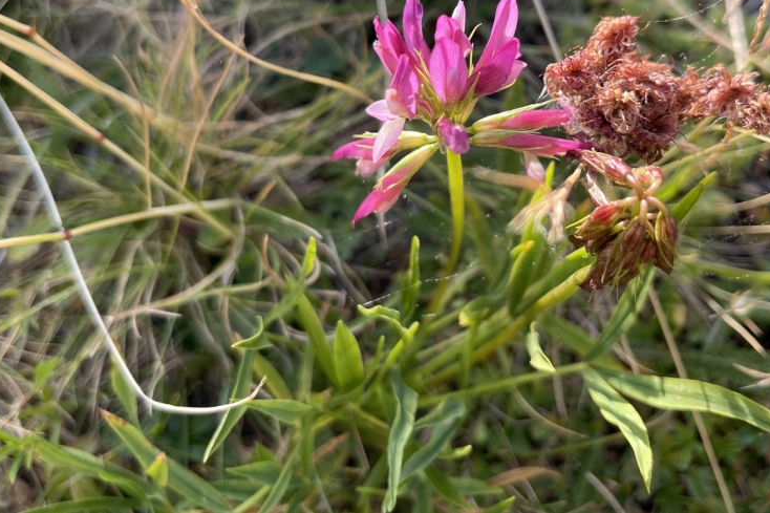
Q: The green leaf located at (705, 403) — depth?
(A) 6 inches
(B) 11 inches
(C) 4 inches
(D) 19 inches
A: A
